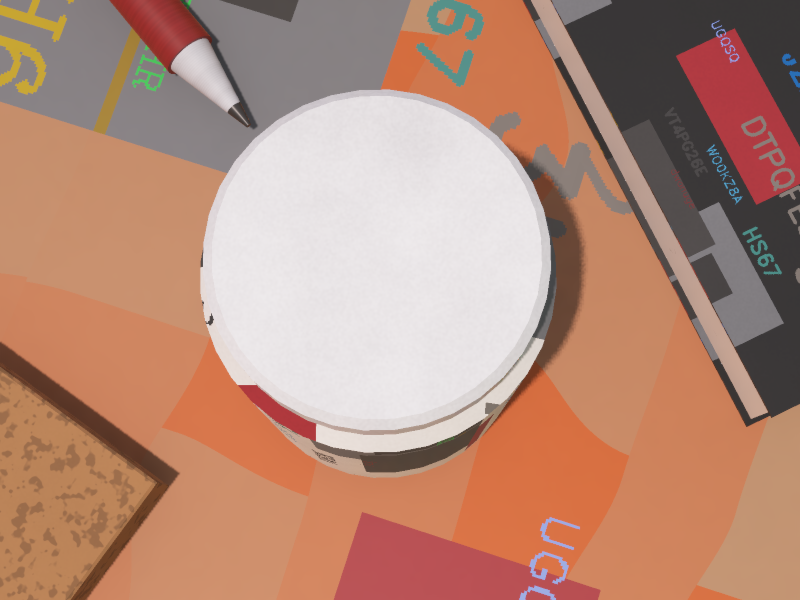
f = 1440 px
What's the actual width across the jar? Give it in cm.
7.4
